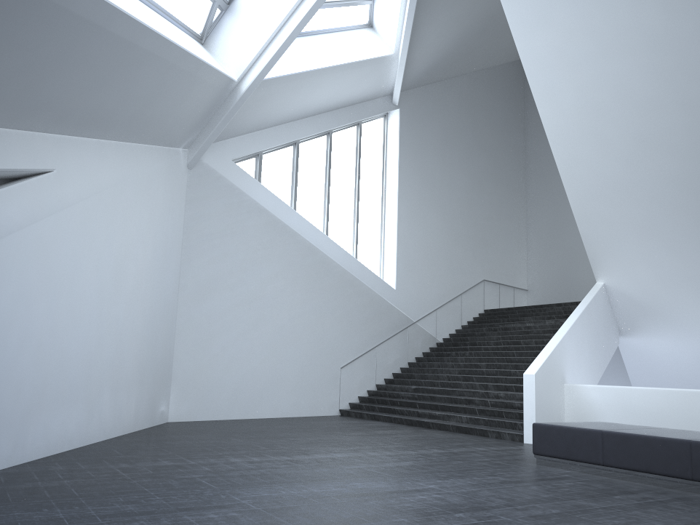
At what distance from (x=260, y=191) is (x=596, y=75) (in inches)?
320

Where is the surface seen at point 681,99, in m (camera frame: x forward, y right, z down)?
(11.08, 5.71, -2.80)

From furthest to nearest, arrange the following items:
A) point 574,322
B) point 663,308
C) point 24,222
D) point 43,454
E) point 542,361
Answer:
point 663,308, point 574,322, point 542,361, point 43,454, point 24,222

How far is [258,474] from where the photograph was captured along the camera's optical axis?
24.2ft

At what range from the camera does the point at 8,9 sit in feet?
19.1

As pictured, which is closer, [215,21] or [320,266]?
[215,21]

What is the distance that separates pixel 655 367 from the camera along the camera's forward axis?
18234 mm

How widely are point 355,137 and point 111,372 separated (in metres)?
11.8

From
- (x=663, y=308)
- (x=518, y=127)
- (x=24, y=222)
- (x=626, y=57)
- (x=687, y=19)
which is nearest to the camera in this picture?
(x=24, y=222)

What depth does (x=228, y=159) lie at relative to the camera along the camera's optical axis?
50.7ft

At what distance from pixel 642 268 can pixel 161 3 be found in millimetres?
11942

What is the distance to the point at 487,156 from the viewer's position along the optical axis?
80.8 ft

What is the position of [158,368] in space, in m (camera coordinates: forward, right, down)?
(12.90, -3.81, 2.11)

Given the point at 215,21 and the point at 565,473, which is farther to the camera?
the point at 215,21

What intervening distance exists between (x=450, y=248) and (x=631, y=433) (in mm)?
14566

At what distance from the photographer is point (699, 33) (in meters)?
9.97

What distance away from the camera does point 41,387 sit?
8009 millimetres

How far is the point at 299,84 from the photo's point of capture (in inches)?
609

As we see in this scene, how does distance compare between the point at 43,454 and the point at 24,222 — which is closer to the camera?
the point at 24,222

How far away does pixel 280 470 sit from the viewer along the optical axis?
7.75 metres

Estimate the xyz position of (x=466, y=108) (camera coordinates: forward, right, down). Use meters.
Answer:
(23.79, 4.28, -5.68)

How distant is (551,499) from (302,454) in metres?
3.88

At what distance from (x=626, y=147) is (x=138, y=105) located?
30.2 feet
